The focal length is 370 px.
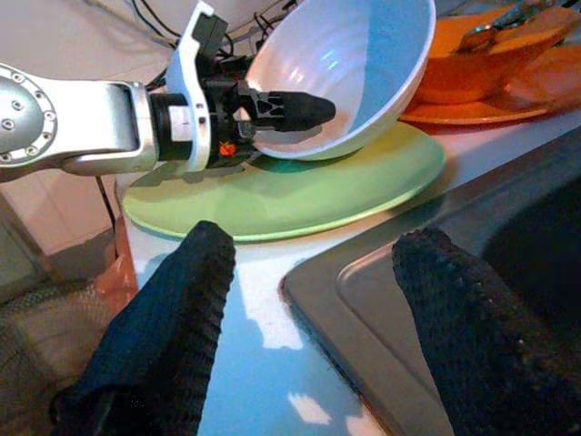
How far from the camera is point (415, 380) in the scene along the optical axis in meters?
0.132

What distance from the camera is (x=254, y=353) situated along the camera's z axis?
0.539 ft

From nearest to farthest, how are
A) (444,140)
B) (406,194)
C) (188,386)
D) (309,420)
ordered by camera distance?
(188,386), (309,420), (406,194), (444,140)

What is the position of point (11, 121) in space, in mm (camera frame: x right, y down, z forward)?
(-153, -53, 197)

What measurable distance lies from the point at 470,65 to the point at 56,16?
0.619 m

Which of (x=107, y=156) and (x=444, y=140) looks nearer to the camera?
(x=107, y=156)

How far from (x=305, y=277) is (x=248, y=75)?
210 millimetres

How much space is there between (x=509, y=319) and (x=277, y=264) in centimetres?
15.1

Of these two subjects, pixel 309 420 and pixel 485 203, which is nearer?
pixel 309 420

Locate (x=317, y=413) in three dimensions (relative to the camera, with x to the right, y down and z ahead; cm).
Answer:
(1.0, 7.3, 13.5)

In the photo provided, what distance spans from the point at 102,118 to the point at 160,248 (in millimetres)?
92

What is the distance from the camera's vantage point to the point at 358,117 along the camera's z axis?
299 millimetres

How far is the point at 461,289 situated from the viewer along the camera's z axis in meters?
0.072

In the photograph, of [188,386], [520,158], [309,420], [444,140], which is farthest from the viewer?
[444,140]

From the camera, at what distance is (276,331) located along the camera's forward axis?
17.0 centimetres

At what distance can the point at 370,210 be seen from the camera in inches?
7.78

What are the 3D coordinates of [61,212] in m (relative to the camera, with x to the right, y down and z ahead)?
(-0.481, -0.011, 0.755)

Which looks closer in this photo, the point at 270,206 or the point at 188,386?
the point at 188,386

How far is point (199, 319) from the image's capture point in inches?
2.79

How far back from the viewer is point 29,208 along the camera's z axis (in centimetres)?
72.2

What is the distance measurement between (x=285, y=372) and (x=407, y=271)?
0.082 metres

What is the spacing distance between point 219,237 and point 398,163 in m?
0.193

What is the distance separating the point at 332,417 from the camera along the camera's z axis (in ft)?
0.433
